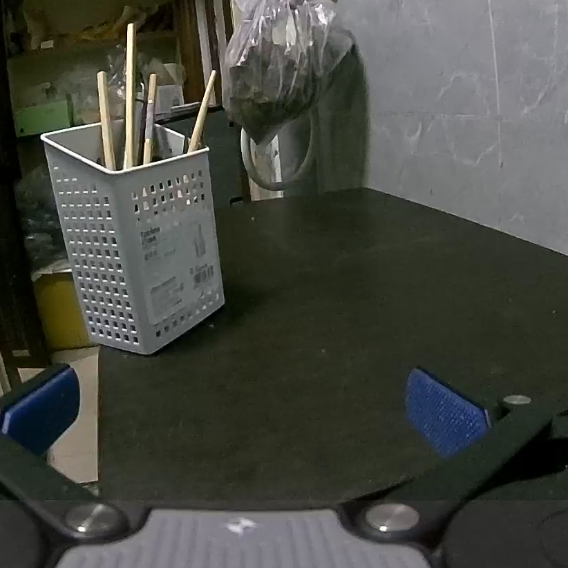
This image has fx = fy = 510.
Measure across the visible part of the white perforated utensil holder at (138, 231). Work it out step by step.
True size ≈ 12.3 cm
Opposite edges: (67, 250), (213, 217)
Size in pixels = √((213 - 67)² + (250 - 217)²) = 150 px
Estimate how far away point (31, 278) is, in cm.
184.8
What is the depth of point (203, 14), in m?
2.11
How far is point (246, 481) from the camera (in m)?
0.24
